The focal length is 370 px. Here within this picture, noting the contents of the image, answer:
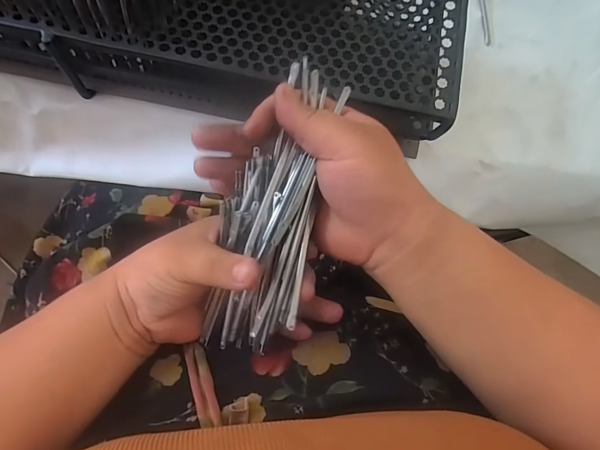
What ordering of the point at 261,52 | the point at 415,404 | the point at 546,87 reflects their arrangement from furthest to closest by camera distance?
1. the point at 546,87
2. the point at 261,52
3. the point at 415,404

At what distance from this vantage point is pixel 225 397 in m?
0.224

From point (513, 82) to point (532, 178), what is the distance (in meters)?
0.105

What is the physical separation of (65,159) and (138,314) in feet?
0.722

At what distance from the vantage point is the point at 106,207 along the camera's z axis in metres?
0.360

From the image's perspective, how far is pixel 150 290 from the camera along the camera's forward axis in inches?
8.70

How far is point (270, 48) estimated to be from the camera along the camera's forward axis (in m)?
0.284

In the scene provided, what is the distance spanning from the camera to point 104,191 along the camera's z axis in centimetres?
37.1

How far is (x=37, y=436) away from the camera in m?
0.198

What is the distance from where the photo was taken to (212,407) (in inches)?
8.59

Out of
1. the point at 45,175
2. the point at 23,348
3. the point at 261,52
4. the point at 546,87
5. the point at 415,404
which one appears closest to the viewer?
the point at 23,348

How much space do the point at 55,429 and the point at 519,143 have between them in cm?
45.4

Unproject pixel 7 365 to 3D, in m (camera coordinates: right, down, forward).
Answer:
(-0.168, 0.081, 0.198)

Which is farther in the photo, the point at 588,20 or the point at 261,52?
the point at 588,20

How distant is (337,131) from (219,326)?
151 millimetres

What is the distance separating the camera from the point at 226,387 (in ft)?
0.752

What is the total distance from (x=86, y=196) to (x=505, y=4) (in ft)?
1.665

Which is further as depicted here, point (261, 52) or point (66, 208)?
point (66, 208)

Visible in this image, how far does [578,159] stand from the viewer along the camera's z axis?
411 mm

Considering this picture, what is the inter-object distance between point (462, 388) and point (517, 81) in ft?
1.063

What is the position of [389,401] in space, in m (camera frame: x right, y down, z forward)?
(0.056, 0.112, 0.237)

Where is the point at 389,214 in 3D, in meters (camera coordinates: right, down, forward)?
(0.051, -0.006, 0.213)

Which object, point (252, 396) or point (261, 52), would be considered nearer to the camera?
point (252, 396)
